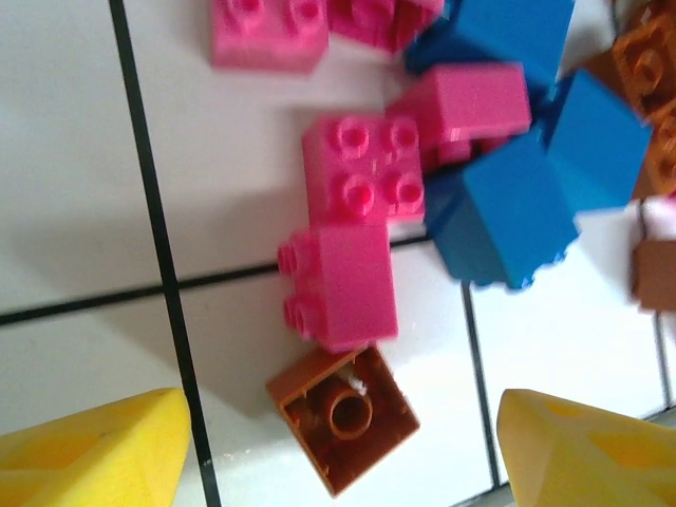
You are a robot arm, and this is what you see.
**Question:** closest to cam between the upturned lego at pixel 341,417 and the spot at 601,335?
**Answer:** That's the upturned lego at pixel 341,417.

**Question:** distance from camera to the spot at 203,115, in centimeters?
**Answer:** About 12.4 cm from the camera.

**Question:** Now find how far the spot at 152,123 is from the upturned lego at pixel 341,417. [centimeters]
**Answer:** It's about 10.2 cm.

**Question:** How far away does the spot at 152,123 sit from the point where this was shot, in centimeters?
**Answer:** 12.0 cm, roughly.

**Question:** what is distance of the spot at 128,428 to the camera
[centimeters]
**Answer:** It's about 7.2 cm away.

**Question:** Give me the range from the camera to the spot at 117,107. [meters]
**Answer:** 0.117 m from the camera.

